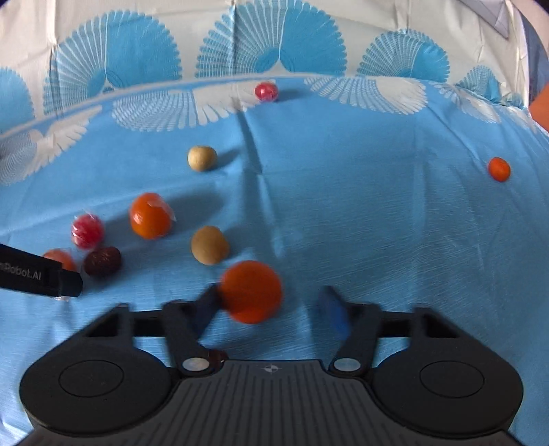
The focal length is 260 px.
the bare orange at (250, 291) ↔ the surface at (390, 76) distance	514 millimeters
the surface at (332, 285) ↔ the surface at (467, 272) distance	121 millimeters
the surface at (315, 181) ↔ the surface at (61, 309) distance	236 millimeters
